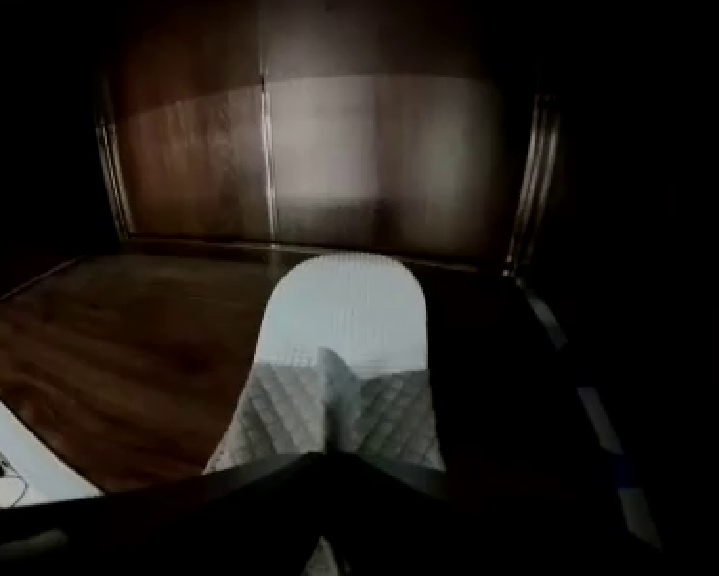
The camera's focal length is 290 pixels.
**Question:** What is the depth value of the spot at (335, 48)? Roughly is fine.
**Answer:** Somewhere near 12 inches.

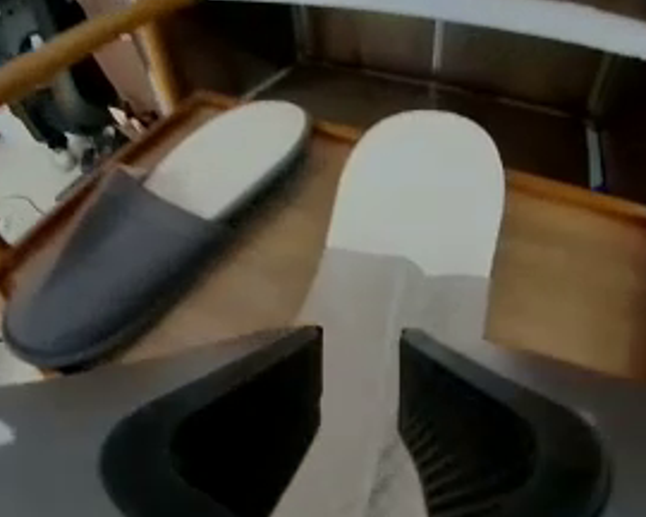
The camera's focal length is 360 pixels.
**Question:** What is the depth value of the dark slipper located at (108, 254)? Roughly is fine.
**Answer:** Somewhere near 9 inches.

